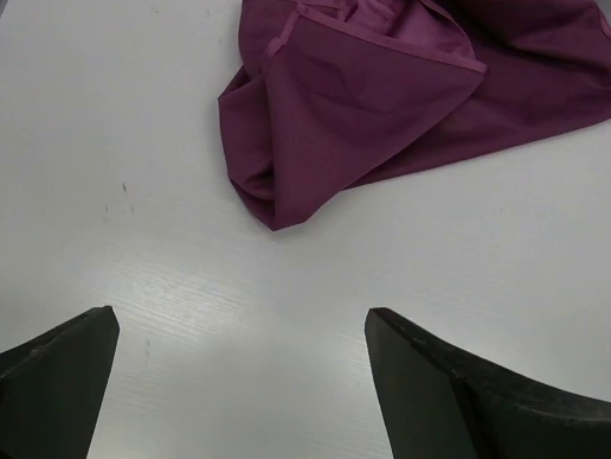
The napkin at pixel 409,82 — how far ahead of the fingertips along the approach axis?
Approx. 11.3 in.
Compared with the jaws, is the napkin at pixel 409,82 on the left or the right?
Right.
